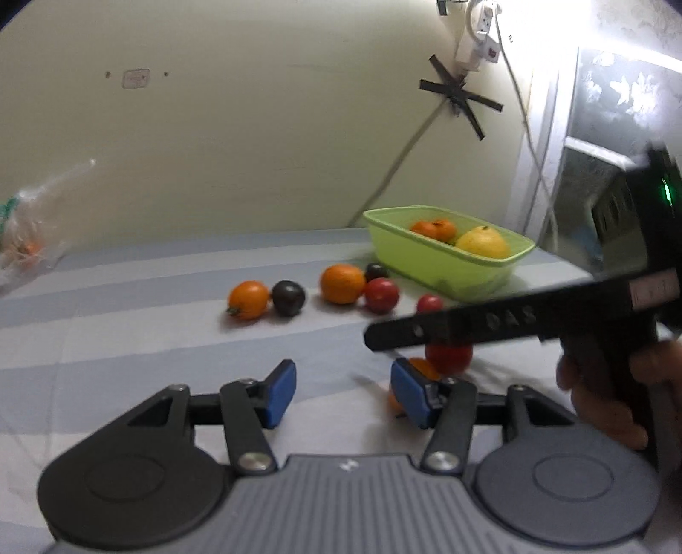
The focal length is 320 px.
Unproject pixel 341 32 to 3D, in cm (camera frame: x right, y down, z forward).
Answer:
(-1.0, -35.5, 33.0)

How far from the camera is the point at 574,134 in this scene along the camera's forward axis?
1.703 ft

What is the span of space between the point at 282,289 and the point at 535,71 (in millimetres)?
755

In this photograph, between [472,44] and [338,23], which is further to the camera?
[472,44]

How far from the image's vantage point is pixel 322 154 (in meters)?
0.42

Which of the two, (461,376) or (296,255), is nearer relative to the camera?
(461,376)

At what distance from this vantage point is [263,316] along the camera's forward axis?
0.24 m

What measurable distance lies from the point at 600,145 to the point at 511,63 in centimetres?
26.3

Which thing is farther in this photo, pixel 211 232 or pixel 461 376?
pixel 211 232

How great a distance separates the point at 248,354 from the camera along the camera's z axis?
19.7cm

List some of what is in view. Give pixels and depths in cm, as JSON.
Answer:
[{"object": "light-green plastic basket", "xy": [443, 260], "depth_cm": 28.2}]

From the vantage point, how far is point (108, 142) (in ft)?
0.86

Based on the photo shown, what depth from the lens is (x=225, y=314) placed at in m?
0.23

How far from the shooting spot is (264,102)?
1.121 ft

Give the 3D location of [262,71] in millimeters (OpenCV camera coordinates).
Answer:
(-107, -273, 318)

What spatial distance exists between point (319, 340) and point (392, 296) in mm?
70

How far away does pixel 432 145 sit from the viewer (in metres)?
0.50

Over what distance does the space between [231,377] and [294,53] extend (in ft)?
1.27
